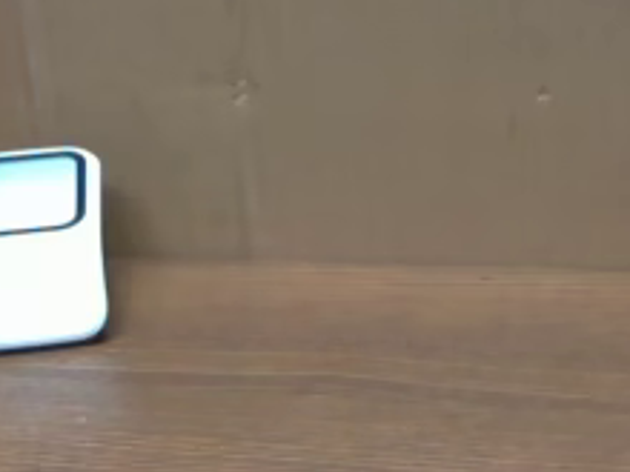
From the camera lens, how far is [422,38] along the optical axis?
577mm

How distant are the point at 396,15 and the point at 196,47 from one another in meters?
0.131

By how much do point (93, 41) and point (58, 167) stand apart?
0.303 feet

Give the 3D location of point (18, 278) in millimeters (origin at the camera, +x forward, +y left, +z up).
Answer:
(523, 168, -25)

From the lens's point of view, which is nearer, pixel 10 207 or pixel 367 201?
pixel 10 207

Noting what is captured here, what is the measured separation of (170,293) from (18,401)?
14.5 centimetres

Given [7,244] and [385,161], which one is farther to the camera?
[385,161]

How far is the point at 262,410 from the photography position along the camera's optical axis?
0.469 meters

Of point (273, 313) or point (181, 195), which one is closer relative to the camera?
point (273, 313)

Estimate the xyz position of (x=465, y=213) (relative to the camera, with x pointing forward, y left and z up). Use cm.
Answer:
(61.1, -9.8, 1.4)

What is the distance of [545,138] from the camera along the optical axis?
583mm

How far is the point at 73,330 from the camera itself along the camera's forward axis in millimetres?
536

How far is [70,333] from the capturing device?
0.536 m

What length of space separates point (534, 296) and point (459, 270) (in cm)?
5.8

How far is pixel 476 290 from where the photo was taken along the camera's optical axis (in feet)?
1.921

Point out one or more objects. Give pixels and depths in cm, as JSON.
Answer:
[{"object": "white barcode scanner", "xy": [27, 253], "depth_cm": 52.5}, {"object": "brown cardboard wall", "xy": [548, 18], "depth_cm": 55.8}]

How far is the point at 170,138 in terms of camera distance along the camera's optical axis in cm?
63.4

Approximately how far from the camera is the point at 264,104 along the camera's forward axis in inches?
24.11
